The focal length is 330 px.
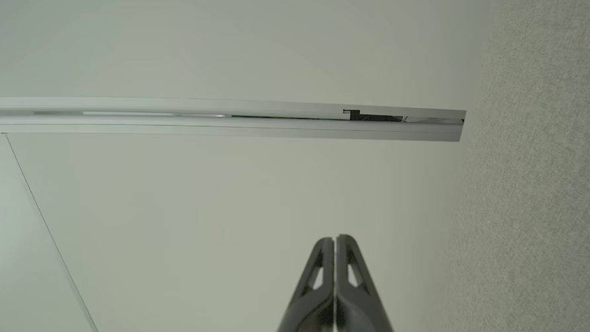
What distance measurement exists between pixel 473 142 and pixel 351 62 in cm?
39.8

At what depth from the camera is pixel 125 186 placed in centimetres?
85.8

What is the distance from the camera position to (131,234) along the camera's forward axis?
0.909 metres

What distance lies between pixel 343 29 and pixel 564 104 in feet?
1.697

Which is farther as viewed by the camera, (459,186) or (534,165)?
(459,186)

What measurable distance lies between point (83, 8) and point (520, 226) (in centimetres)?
85.4

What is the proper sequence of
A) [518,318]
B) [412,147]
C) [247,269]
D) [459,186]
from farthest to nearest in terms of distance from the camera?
1. [247,269]
2. [412,147]
3. [459,186]
4. [518,318]

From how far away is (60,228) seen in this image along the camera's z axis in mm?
938

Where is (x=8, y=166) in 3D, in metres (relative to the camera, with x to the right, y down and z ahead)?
(-0.718, 0.006, 0.889)

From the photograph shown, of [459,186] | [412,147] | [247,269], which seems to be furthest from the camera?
[247,269]

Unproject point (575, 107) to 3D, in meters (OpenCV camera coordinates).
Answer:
(0.162, -0.036, 0.176)

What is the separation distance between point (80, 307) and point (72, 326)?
11.4cm

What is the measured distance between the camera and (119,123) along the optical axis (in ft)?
2.606

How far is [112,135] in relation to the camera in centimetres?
81.1

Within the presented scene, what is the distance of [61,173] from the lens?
0.872 meters

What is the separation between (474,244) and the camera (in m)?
0.279

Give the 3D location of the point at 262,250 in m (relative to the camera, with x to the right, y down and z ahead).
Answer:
(-0.088, 0.223, 0.854)

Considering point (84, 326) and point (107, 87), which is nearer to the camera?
point (107, 87)

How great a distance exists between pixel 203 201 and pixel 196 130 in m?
0.177

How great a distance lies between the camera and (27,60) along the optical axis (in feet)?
2.590

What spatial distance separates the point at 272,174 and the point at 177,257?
1.260ft

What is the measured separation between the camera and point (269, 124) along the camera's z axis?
74.4 cm

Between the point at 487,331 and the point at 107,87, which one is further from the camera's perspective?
the point at 107,87
